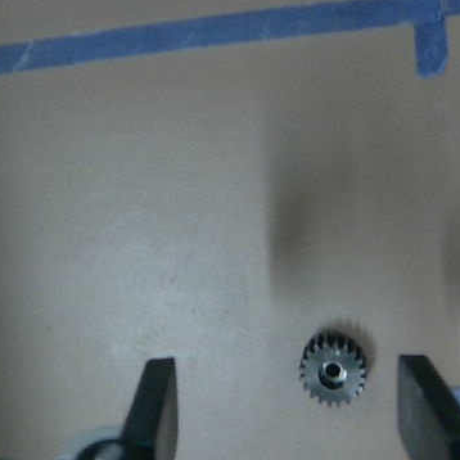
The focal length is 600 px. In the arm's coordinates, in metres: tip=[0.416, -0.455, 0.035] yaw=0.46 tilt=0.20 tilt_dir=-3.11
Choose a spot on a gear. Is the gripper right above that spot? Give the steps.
Gear: at (334, 364)
Going straight down, the gripper lands at: (300, 336)
Gap right in the image ≈ 0.012 m
Gap up in the image ≈ -0.008 m
Image right, in the arm's axes = (cos(yaw), sin(yaw)) = (cos(0.46), sin(0.46)) = (0.896, 0.444)
Image up, in the arm's axes = (-sin(yaw), cos(yaw)) = (-0.444, 0.896)
Move = gap right × image right + gap up × image up = 0.012 × (0.896, 0.444) + (-0.008) × (-0.444, 0.896) = (0.014, -0.002) m
New position = tip + move = (0.416, -0.455) + (0.014, -0.002) = (0.430, -0.457) m
Length of the move = √(0.014² + (-0.002)²) = 0.014 m
Lined up (within 0.02 m)? 0.014 < 0.02, so yes
